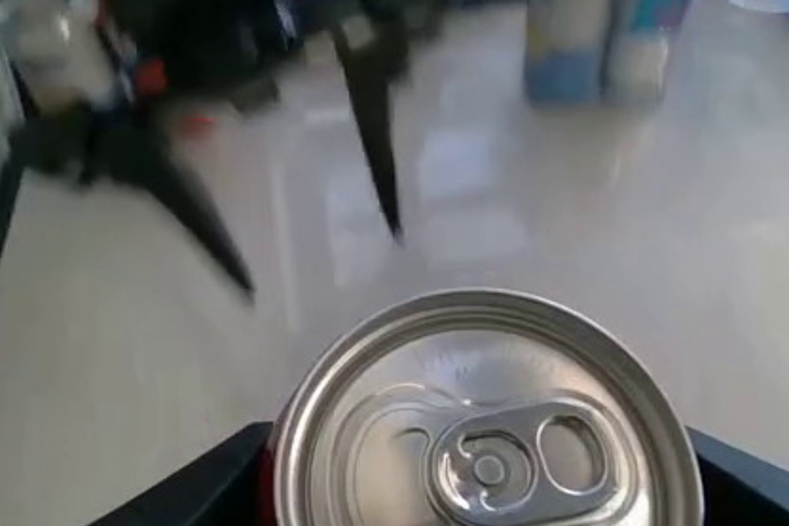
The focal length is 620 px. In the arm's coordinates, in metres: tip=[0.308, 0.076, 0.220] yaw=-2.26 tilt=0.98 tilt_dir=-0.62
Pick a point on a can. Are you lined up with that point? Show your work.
Can: at (480, 473)
Going straight down, the gripper lands at: (464, 447)
Gap right in the picture ~ 0.002 m
Gap up in the picture ~ -0.014 m
Picture right, in the arm's axes = (cos(yaw), sin(yaw)) = (cos(-2.26), sin(-2.26)) = (-0.636, -0.772)
Picture up, in the arm's axes = (-sin(yaw), cos(yaw)) = (0.772, -0.636)
Move = gap right * picture right + gap up * picture up = 0.002 * (-0.636, -0.772) + (-0.014) * (0.772, -0.636) = (-0.012, 0.007) m
Target = tip + move = (0.308, 0.076) + (-0.012, 0.007) = (0.296, 0.083) m
Length of the move = sqrt((-0.012)**2 + 0.007**2) = 0.014 m
Lined up (within 0.02 m)? 0.014 < 0.02, so yes
